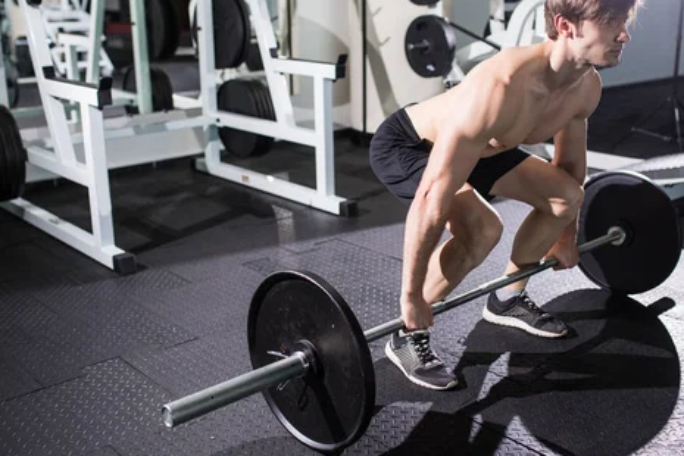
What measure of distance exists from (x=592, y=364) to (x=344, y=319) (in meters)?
0.95

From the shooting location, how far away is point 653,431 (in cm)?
183

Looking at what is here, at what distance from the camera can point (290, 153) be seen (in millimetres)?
4817

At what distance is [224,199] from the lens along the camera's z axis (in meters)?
3.88

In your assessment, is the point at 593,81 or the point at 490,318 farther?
the point at 490,318

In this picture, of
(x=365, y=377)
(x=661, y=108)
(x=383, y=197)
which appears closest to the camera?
(x=365, y=377)

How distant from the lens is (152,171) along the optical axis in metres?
4.46

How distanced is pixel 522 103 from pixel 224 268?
1577 millimetres

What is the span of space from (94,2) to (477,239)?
9.90 feet

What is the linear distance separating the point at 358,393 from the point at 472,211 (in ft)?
2.01

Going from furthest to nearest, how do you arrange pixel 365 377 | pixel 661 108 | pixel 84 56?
1. pixel 84 56
2. pixel 661 108
3. pixel 365 377

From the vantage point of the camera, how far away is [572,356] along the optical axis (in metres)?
2.20

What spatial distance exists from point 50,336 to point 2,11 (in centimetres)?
387

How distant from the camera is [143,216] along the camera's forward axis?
11.9ft

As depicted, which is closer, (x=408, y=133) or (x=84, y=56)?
(x=408, y=133)

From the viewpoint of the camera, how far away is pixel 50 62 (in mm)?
3232

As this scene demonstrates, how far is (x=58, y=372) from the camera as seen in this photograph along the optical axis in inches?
86.0

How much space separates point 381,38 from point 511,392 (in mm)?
3138

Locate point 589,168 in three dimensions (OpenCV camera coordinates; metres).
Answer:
(1.33, -0.32, 4.14)

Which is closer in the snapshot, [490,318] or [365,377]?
[365,377]

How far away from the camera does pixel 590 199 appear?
2498mm

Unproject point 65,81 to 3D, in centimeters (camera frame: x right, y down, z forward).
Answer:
(-108, -57, 304)

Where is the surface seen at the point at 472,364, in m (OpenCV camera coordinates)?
(0.37, 0.38, 2.18)
